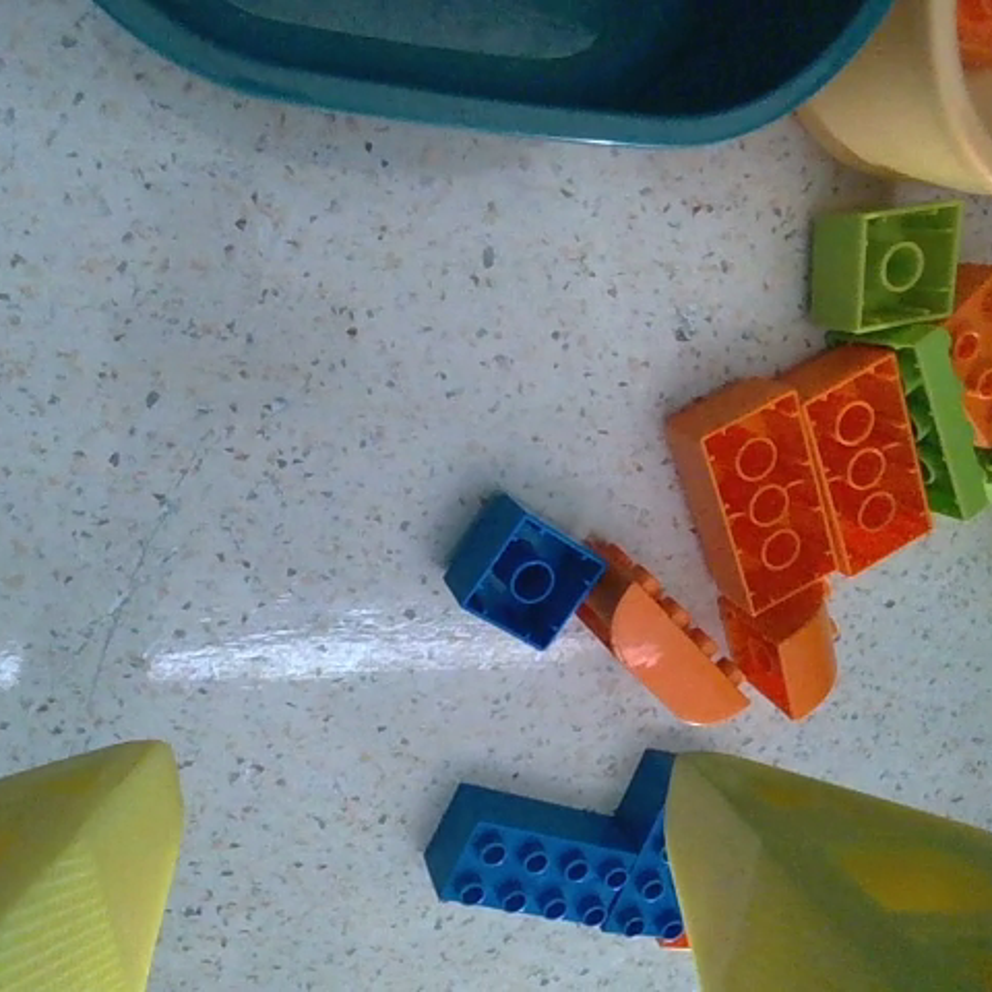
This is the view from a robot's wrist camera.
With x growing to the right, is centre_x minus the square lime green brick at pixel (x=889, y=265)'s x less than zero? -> yes
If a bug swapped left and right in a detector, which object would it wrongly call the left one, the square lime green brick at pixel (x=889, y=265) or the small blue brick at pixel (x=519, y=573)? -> the square lime green brick
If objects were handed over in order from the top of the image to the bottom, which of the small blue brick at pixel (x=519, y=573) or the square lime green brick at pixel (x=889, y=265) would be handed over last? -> the small blue brick
